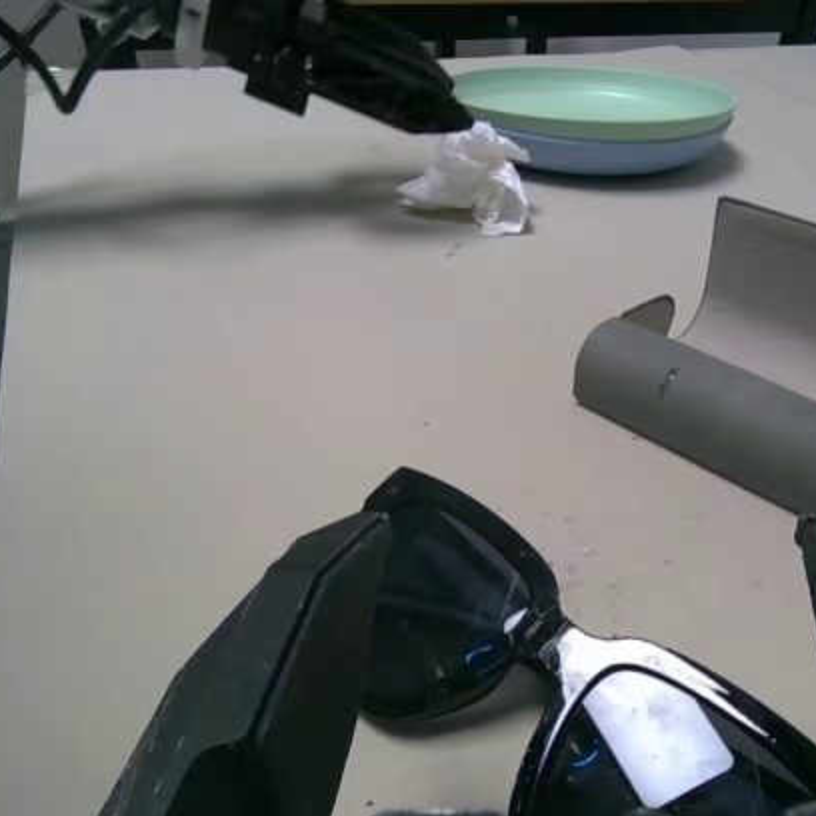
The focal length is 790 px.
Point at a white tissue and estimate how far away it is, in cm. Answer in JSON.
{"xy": [469, 175], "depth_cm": 39.0}
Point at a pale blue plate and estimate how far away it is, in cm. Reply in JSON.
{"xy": [597, 159], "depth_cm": 43.9}
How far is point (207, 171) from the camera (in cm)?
42.9
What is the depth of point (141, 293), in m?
0.311
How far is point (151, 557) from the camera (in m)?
0.198
